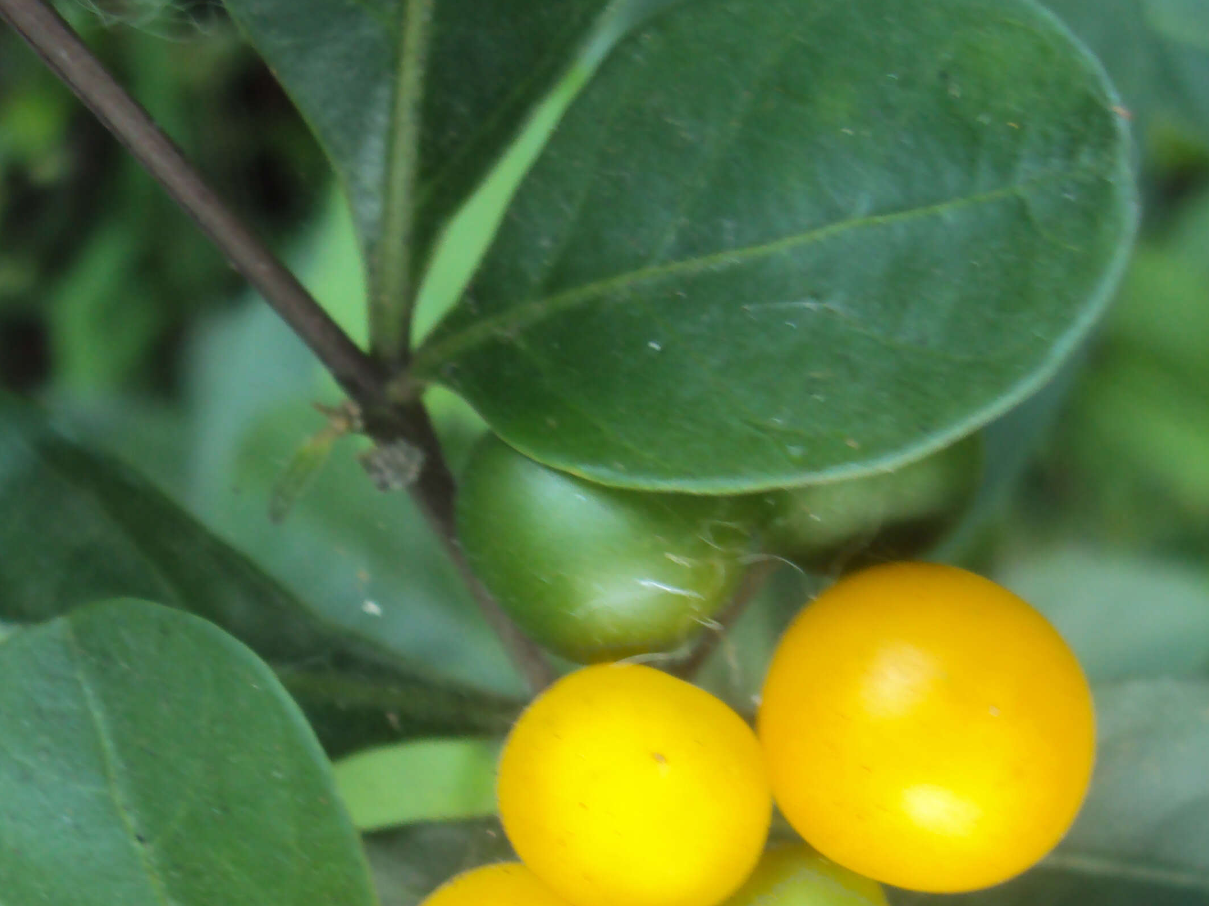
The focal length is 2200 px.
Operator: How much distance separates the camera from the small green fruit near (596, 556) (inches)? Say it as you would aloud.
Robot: Three inches.
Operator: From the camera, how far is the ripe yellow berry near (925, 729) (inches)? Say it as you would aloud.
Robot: Three inches.
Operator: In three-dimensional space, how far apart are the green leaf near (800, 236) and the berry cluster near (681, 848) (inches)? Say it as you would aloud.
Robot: One inch.
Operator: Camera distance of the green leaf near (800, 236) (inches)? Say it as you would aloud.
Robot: Three inches.
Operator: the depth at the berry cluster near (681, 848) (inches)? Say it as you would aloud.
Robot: Three inches.
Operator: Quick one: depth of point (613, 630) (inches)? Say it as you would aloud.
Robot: Three inches.
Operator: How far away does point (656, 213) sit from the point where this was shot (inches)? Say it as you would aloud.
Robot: Three inches.
